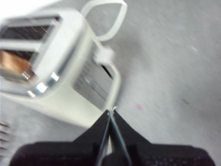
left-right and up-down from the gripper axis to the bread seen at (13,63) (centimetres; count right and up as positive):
[-13.2, 2.0]
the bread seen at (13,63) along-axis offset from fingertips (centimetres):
8.9
